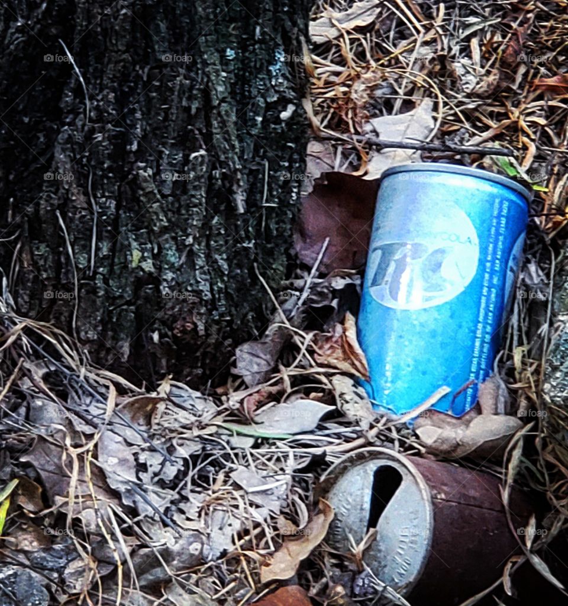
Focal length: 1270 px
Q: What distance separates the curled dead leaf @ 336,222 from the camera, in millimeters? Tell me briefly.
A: 630mm, roughly.
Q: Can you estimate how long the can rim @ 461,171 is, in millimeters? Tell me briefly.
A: It's about 67mm long.
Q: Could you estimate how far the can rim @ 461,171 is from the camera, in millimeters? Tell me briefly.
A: Roughly 581mm.
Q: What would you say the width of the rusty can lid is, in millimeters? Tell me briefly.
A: Around 60mm, I'd say.
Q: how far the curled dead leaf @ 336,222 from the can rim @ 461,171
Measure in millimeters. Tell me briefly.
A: About 77mm.
